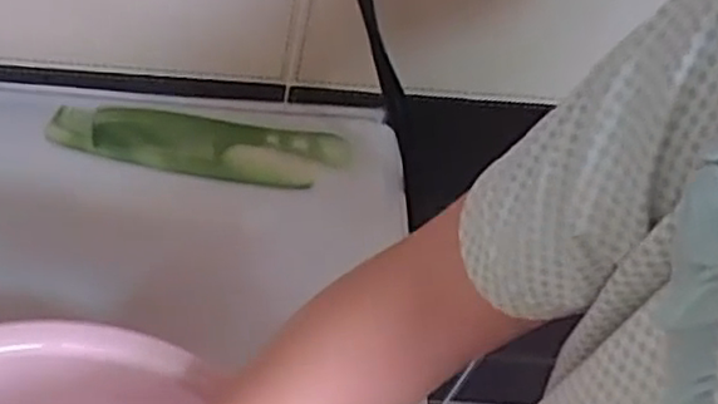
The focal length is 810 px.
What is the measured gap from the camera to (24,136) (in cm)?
62.4

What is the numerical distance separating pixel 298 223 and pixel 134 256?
0.422ft

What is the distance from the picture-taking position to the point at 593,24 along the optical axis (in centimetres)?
65.0

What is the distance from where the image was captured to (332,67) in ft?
2.17

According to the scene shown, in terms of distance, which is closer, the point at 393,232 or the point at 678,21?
the point at 678,21

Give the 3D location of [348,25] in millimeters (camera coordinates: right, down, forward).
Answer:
(-12, -134, 632)

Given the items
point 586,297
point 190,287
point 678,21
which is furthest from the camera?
point 190,287

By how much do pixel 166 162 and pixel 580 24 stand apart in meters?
0.33

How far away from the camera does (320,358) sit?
0.37 m

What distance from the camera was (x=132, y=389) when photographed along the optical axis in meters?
0.47

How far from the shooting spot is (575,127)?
0.29 m

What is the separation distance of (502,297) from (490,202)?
3.7 centimetres

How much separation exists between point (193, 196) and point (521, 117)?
277 mm

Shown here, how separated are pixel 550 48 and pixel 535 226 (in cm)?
39.1

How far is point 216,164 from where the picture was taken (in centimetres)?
64.1

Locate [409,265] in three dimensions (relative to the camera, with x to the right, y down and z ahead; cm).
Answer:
(2.0, 2.9, 37.4)

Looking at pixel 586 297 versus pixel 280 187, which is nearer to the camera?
pixel 586 297

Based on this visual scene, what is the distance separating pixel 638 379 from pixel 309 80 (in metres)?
0.45

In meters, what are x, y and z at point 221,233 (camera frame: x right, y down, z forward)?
(-0.108, 0.025, 0.614)

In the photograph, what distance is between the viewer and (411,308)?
0.37 metres

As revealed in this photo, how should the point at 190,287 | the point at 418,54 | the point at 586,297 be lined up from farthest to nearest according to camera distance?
the point at 418,54
the point at 190,287
the point at 586,297

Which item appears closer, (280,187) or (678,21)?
(678,21)

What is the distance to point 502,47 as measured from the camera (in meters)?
0.66
